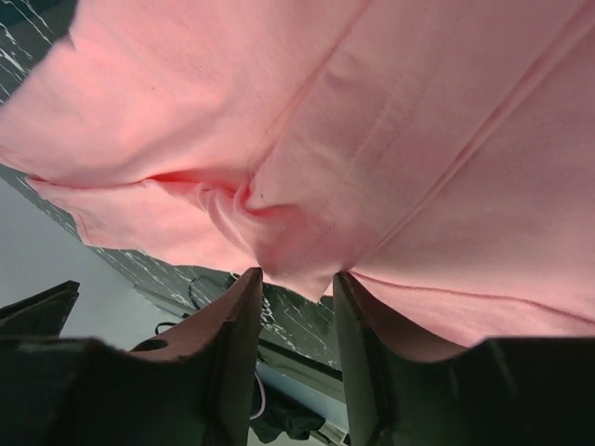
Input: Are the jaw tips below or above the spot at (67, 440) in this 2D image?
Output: above
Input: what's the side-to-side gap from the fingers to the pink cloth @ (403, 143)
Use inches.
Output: 1.3 to the right
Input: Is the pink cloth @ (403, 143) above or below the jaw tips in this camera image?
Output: above
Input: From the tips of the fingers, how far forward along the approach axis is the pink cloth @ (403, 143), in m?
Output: 0.006
